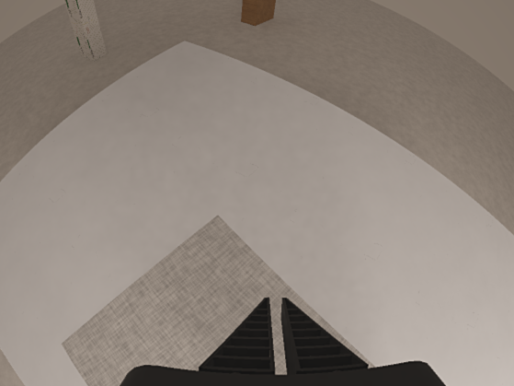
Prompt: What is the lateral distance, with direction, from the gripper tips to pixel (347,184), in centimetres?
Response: 13.9 cm to the right

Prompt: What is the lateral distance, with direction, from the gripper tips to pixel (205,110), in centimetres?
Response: 11.8 cm to the left

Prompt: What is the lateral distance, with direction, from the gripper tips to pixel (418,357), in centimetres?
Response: 22.9 cm to the right

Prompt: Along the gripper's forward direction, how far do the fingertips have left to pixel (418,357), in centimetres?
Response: roughly 13.7 cm

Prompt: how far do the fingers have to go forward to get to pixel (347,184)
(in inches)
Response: roughly 11.8 in

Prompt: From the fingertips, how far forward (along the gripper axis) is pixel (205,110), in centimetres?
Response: roughly 37.1 cm

